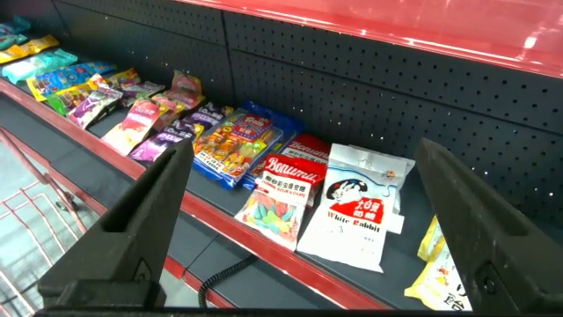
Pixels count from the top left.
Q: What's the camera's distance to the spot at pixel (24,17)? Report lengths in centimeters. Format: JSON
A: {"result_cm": 124.1}
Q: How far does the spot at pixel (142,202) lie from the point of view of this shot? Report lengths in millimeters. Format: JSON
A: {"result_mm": 91}
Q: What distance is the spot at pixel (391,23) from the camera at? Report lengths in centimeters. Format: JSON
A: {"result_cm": 18.0}
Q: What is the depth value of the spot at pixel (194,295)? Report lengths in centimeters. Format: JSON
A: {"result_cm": 88.3}
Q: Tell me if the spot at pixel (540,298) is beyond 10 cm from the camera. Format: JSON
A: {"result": false}
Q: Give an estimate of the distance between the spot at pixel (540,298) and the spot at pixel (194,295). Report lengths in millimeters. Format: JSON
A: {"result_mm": 957}
